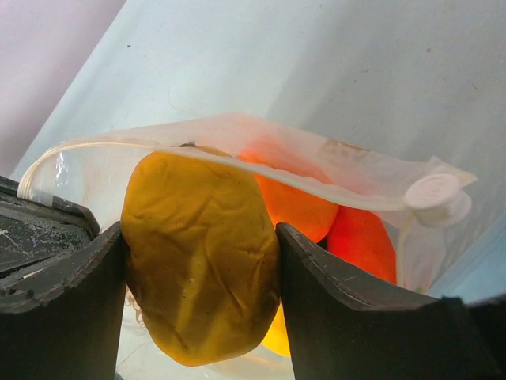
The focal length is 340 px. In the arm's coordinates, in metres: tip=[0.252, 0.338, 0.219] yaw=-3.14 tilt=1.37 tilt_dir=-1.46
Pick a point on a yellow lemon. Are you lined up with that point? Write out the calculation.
Yellow lemon: at (197, 226)
Spot straight below the gripper: (204, 230)
Gap right in the image: about 0.014 m (measured in the arm's xy plane; from this camera angle, the point appears left of the landing spot)
Gap up in the image: about -0.010 m
Image right, in the arm's axes = (cos(yaw), sin(yaw)) = (cos(-3.14), sin(-3.14)) = (-1.000, -0.002)
Image up, in the arm's axes = (-sin(yaw), cos(yaw)) = (0.002, -1.000)
Move = gap right * image right + gap up * image up = 0.014 * (-1.000, -0.002) + (-0.010) * (0.002, -1.000) = (-0.014, 0.010) m
Goal = tip + move = (0.252, 0.338) + (-0.014, 0.010) = (0.238, 0.348) m
Length of the move = sqrt((-0.014)^2 + 0.010^2) = 0.017 m
Lined up (within 0.02 m)? 0.017 < 0.02, so yes
